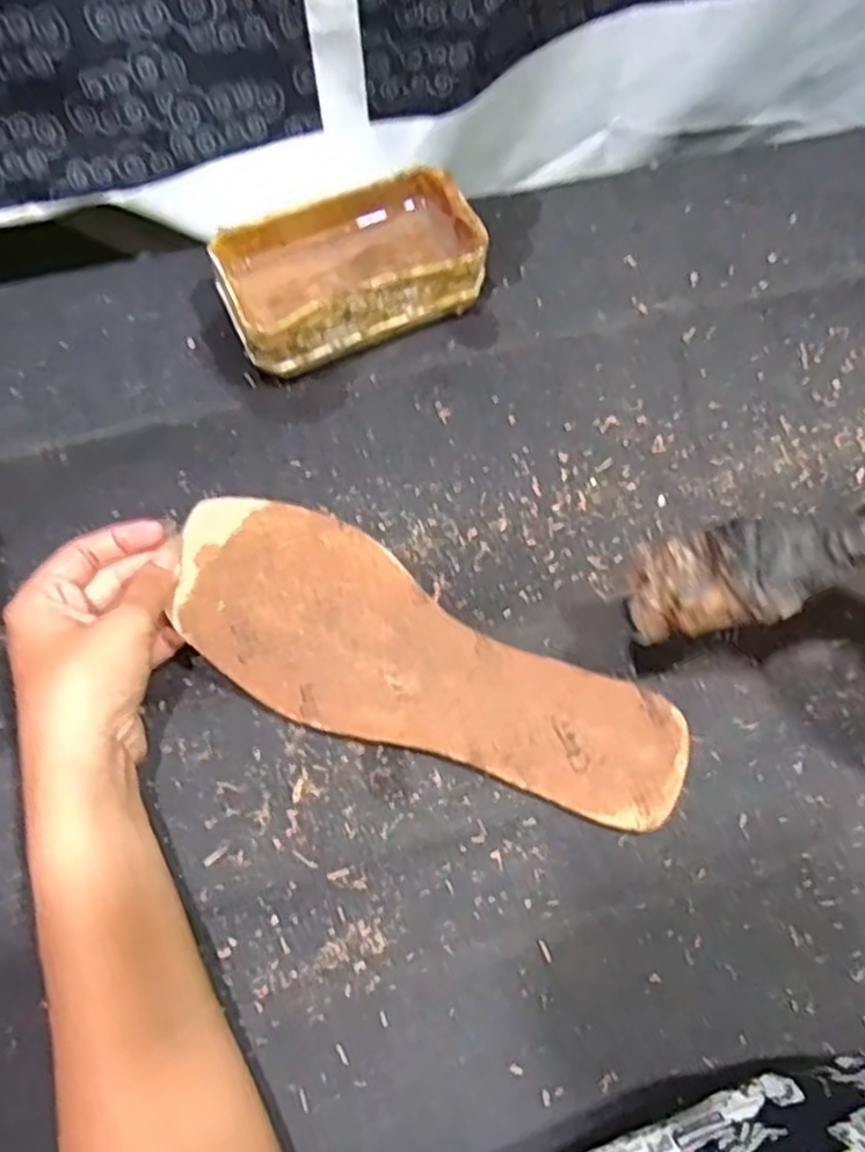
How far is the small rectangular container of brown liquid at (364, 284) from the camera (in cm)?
41.2
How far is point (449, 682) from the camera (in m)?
0.357
